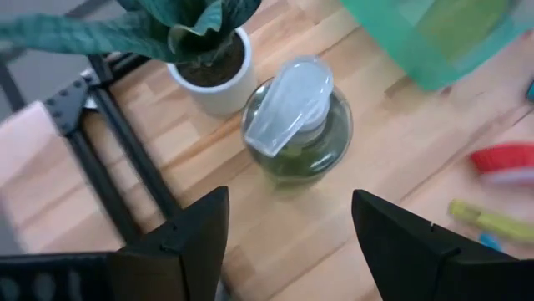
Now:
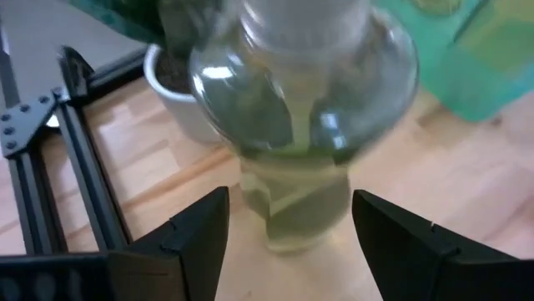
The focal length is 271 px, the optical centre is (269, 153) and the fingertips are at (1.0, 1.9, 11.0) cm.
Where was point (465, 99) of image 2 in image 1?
[424, 74]
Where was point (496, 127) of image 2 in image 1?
[446, 95]
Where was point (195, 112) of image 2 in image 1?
[211, 98]
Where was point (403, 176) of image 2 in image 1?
[371, 137]
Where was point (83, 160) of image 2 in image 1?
[123, 135]
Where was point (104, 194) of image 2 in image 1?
[146, 162]
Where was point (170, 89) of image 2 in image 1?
[192, 82]
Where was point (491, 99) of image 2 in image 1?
[441, 76]
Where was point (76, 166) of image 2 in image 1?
[118, 140]
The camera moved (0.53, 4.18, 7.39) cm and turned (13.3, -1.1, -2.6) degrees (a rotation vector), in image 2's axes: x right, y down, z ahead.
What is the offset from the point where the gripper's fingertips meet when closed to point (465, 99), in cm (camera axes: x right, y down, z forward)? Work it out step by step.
Same point in image 1: (424, 74)
Lens distortion: small
Without the rotation = (424, 74) rotated by (-13.3, 1.1, 2.6) degrees = (427, 145)
Parallax in y = 145 − 99 = 46 px
Pixels from centre = 145 − 153 = -8 px
Depth = (focal length × move down − pixels from centre × move ahead) ÷ parallax = (271 × 4.18 − (-8) × 7.39) ÷ 46 = (1132.78 − (-59.12)) ÷ 46 = 1191.9 ÷ 46 = 25.9 cm
Right of the camera ≈ 18.9 cm
Down from the camera ≈ -5.2 cm
Offset = (right, down, depth) − fingertips = (18.9, -5.2, 25.9) − (1.0, 1.9, 11.0) = (17.9, -7.1, 14.9) cm
Between the fingers? no
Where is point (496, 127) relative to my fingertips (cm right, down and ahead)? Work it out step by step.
Same point in image 1: (446, 95)
Lens distortion: small
Without the rotation = (446, 95) rotated by (-13.3, 1.1, 2.6) degrees = (451, 167)
Parallax in x = 451 − 496 = -45 px
Pixels from centre = 451 − 269 = 182 px
Depth = (focal length × move right − pixels from centre × move ahead) ÷ parallax = (271 × 0.53 − 182 × 7.39) ÷ (-45) = (143.63 − 1344.98) ÷ (-45) = -1201.35 ÷ (-45) = 26.7 cm
Right of the camera ≈ 22.6 cm
Down from the camera ≈ -2.6 cm
Offset = (right, down, depth) − fingertips = (22.6, -2.6, 26.7) − (1.0, 1.9, 11.0) = (21.6, -4.5, 15.7) cm
Between the fingers? no
